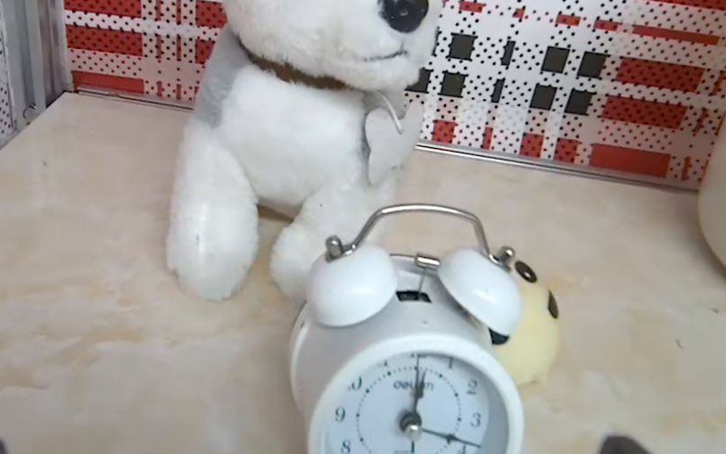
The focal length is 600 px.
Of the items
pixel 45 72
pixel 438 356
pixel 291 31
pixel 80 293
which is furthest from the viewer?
pixel 45 72

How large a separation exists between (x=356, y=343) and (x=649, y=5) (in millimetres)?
416

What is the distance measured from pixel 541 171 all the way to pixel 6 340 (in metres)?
0.389

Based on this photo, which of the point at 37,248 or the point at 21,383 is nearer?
the point at 21,383

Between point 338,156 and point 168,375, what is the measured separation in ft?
0.401

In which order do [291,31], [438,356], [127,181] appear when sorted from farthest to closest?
[127,181] → [291,31] → [438,356]

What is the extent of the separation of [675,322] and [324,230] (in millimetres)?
213

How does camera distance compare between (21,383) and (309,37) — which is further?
(21,383)

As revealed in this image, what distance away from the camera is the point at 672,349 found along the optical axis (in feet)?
1.175

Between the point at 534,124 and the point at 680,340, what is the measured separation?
0.234m

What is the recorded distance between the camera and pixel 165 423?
10.31 inches

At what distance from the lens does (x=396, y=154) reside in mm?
299

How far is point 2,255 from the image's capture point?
317mm

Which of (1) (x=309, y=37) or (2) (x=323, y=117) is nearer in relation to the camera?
(1) (x=309, y=37)

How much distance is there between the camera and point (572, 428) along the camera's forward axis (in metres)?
0.303

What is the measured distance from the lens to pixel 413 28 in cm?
24.0

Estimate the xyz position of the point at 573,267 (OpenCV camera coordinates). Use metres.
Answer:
(0.129, 0.020, 0.401)

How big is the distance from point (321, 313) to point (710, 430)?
0.702 feet

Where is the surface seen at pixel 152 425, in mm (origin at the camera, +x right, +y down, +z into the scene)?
(-90, 77, 261)

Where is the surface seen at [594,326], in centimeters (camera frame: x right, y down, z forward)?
(12.5, 4.8, 36.1)

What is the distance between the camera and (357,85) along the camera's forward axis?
253 mm

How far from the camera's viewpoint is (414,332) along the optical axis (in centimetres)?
20.3

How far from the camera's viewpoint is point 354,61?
0.797ft
